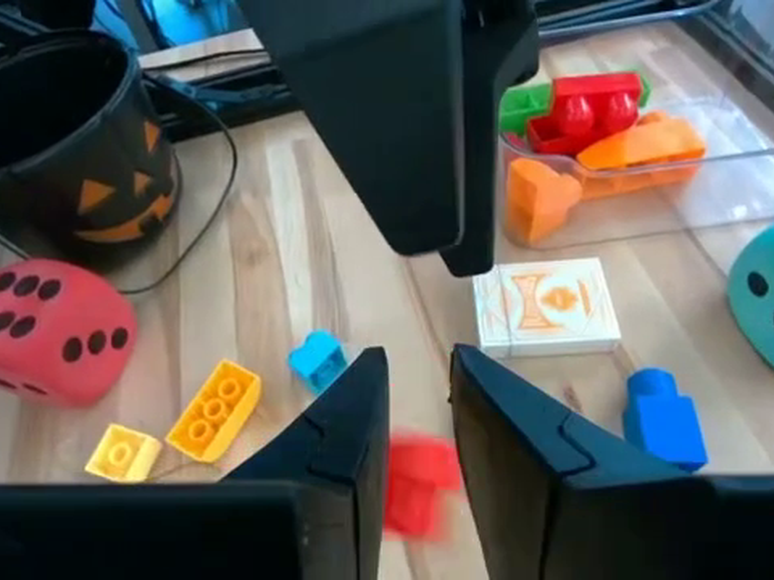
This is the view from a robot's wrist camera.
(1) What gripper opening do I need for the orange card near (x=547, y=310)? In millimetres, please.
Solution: ~92 millimetres
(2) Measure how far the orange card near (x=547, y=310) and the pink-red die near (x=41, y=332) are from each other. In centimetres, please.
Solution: ~32.9 centimetres
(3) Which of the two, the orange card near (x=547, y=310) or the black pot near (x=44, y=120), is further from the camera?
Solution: the black pot
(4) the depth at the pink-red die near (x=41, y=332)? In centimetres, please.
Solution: ~32.9 centimetres
